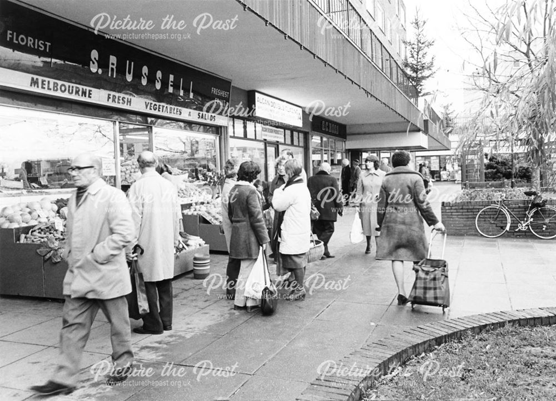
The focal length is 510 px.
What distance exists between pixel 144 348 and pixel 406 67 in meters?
51.1

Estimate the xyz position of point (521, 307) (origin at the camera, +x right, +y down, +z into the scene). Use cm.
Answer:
(275, 121, 571)

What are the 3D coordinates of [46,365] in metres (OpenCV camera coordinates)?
(-1.95, 1.39, 4.28)

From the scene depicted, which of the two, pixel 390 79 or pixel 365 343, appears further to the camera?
pixel 390 79

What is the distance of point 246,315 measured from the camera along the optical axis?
18.7ft

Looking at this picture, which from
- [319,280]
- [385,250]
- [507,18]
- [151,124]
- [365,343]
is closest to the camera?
[507,18]

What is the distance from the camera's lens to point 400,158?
20.1 feet

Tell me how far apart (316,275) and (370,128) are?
55.6 feet

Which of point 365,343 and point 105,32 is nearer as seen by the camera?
point 365,343

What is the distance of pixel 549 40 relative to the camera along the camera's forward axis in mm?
3486

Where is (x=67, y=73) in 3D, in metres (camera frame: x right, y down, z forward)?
(-3.00, -1.81, 7.23)

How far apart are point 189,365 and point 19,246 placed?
3.44 m

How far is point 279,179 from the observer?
26.9 feet

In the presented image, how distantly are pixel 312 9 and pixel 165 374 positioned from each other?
22.8ft

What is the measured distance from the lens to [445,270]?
539 centimetres

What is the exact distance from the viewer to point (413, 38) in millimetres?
54094

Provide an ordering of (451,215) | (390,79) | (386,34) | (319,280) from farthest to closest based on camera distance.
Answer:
(386,34)
(390,79)
(451,215)
(319,280)

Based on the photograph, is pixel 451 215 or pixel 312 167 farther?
pixel 312 167

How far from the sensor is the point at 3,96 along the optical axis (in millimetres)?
6590

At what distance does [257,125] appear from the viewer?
14375 millimetres

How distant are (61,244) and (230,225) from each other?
7.20 feet

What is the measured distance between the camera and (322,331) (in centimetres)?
509

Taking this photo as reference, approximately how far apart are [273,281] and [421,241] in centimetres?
226
